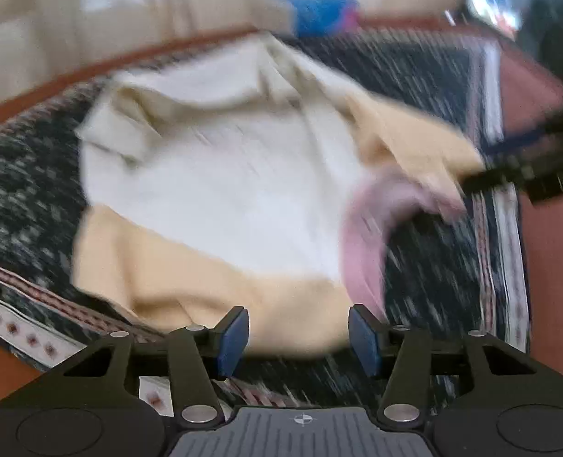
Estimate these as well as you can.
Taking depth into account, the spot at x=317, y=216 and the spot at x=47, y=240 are 0.22 metres apart.
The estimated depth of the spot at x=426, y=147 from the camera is 0.29 metres.
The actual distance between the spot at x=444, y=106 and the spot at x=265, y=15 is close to 0.28 metres.
